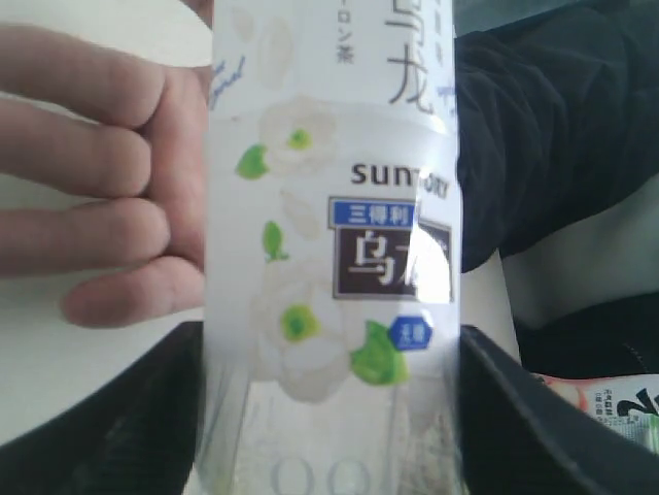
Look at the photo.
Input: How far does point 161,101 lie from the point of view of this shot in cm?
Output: Its depth is about 14 cm.
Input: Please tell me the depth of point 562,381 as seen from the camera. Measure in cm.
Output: About 47 cm.
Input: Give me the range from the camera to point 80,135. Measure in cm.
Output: Close to 12 cm.
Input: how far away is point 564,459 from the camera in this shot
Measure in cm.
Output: Roughly 7 cm.
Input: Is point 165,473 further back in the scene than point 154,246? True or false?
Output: False
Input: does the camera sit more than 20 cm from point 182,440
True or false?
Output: False
